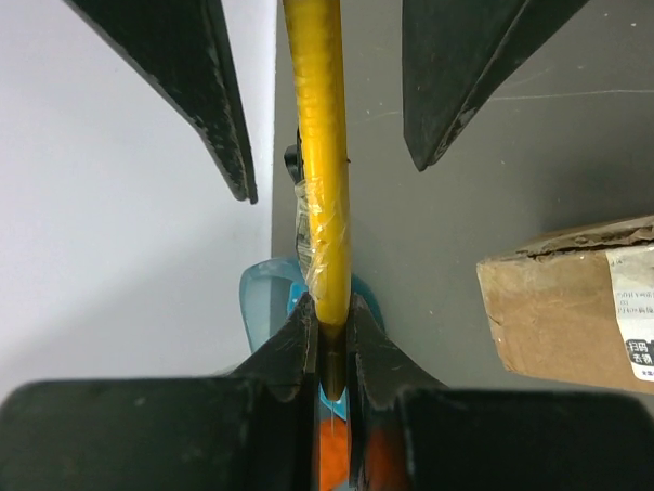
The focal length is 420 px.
Q: Quick one: depth of the spot at (x=48, y=22) (millimeters)?
A: 434
Q: Where along the depth axis is the spot at (x=417, y=317), counting from the camera (millimeters)?
A: 430
Q: distance from camera to the spot at (x=198, y=79) (millimeters)?
A: 67
Q: What's the range from the camera to the spot at (x=505, y=217) (millimeters)?
A: 318
Q: Distance of the spot at (x=48, y=22) relative to the spot at (x=476, y=65) (millimeters)?
A: 514
Q: Work out how far the spot at (x=328, y=51) is from the camera's viewpoint. [millimeters]
A: 76
Q: In this image, is the spot at (x=476, y=65) over 200 mm away from the camera?
A: No
Q: how far is the spot at (x=428, y=17) from the spot at (x=417, y=317) in real life
[millimeters]
A: 369
